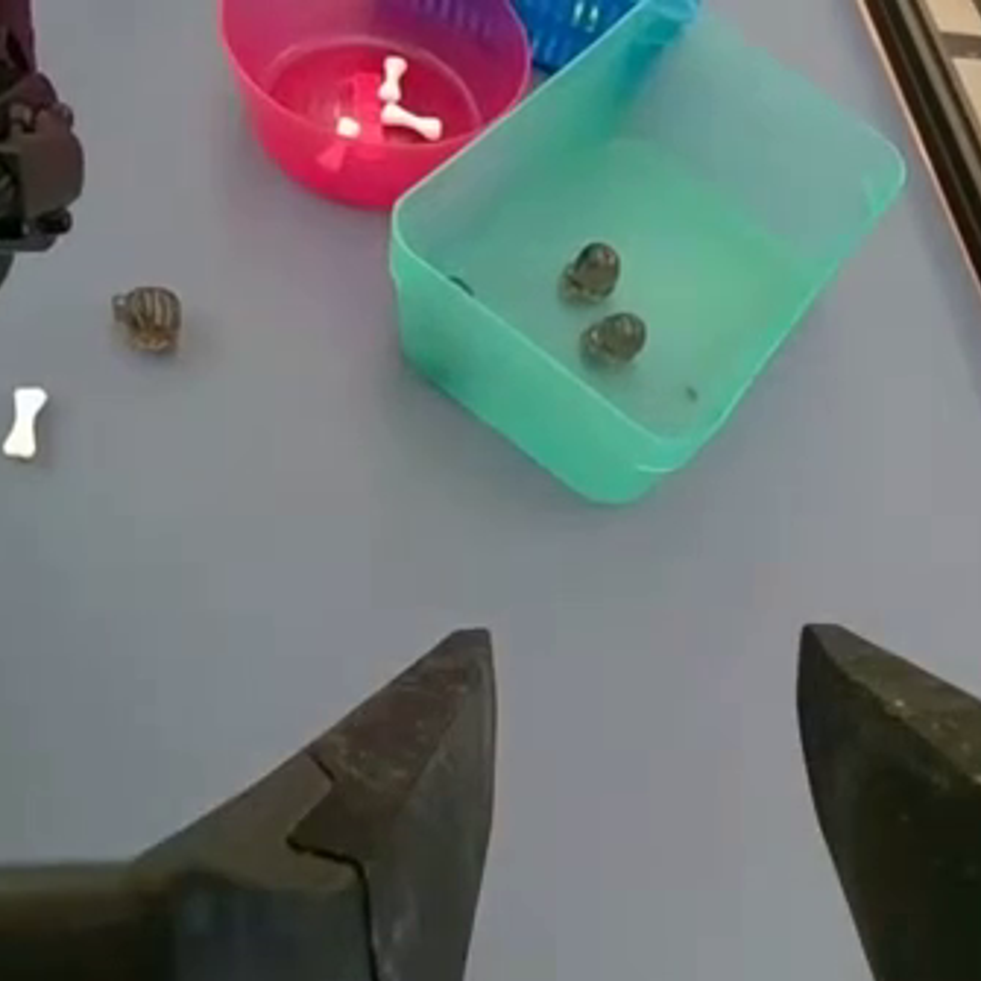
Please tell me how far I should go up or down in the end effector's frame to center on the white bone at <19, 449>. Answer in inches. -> down 1 inch
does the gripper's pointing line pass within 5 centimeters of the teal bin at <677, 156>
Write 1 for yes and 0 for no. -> 0
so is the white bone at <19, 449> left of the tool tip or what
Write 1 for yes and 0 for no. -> 1
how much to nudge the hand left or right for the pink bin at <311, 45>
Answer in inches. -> left 5 inches
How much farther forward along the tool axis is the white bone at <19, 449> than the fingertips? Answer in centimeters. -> 20 centimeters
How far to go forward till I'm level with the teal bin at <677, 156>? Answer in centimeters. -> 36 centimeters
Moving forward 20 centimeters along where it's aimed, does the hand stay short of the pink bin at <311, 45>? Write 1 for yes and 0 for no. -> 1
